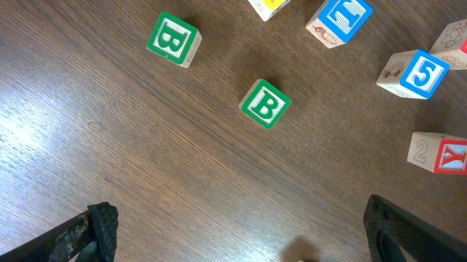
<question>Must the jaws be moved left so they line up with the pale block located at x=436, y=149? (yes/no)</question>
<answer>no</answer>
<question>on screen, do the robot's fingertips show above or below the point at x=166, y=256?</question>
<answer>above</answer>
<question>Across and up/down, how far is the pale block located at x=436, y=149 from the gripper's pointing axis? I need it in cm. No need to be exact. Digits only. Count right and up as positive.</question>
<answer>(17, -3)</answer>
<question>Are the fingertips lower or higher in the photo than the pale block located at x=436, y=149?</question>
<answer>lower</answer>
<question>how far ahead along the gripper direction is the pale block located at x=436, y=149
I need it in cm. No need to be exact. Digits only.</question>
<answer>10</answer>
